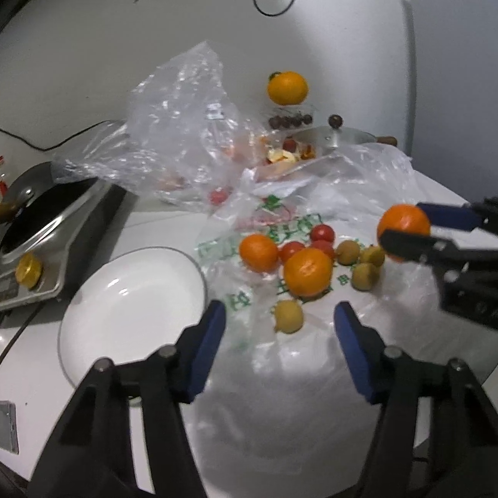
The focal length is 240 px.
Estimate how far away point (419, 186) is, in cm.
24.0
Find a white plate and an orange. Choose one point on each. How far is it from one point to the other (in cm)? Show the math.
White plate: pixel (138, 303), depth: about 21.1 cm
Orange: pixel (308, 272), depth: about 19.2 cm
Gap across the image: about 17.7 cm
Depth gap = 21.1 - 19.2 = 1.9 cm
Total distance = sqrt(gap across the image^2 + depth gap^2) = sqrt(17.7^2 + 1.9^2) = 17.8 cm
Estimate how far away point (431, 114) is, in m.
0.451
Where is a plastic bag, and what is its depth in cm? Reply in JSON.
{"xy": [184, 146], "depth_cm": 30.5}
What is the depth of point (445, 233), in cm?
25.9
